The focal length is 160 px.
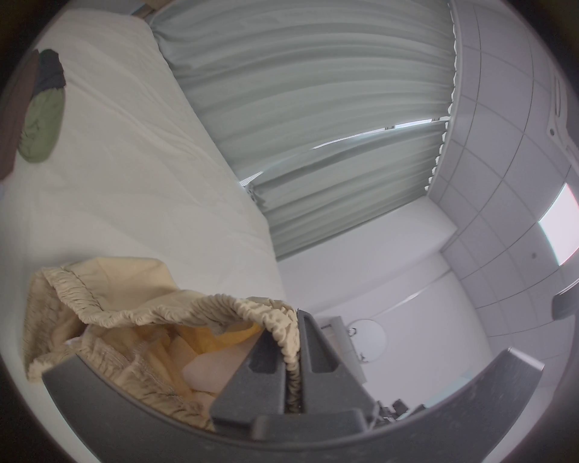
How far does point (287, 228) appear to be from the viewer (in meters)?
1.852

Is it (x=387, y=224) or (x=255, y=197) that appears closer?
(x=255, y=197)

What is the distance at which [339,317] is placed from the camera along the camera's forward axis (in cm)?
192.9

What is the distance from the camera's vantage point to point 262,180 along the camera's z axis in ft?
4.364

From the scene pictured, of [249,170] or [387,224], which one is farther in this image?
[387,224]

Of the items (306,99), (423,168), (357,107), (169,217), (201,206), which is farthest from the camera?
(423,168)

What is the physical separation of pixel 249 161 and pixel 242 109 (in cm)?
39.7

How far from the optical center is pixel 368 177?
1553 millimetres

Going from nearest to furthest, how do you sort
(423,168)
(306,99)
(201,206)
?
1. (201,206)
2. (306,99)
3. (423,168)

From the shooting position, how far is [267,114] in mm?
920

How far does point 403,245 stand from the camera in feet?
6.244

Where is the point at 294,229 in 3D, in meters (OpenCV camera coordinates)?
(0.060, -0.033, 1.890)

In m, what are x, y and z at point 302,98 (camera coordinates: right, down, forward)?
(0.092, -0.920, 0.876)

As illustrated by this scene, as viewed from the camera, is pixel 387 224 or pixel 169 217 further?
pixel 387 224

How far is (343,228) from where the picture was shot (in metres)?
2.149

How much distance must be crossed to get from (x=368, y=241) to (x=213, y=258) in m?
2.094

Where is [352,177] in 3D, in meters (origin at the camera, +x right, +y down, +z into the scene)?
(0.647, -0.557, 1.500)

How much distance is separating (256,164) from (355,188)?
3.635 feet

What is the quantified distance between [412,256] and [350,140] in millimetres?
1748

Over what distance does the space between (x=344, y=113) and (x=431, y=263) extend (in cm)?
279.5

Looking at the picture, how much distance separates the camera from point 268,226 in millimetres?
1701

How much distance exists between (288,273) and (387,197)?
173.2cm

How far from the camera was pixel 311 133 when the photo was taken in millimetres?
1097
